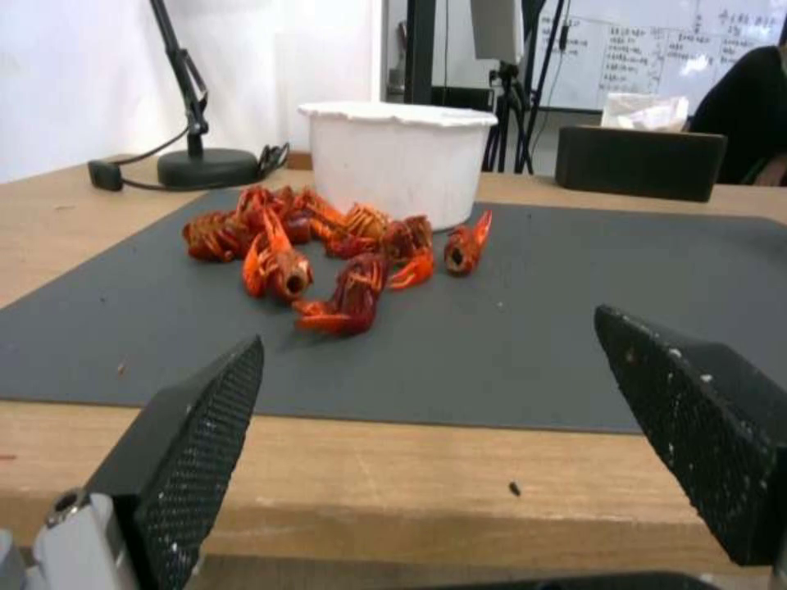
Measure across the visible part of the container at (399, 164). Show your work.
Real size: about 17.8 cm
Endpoints: (313, 156), (479, 172)
Size in the image = sqrt((479 - 313)^2 + (172 - 156)^2) = 167 px
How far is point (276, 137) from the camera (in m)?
0.734
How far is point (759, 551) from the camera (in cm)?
7.0
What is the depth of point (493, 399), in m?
0.209
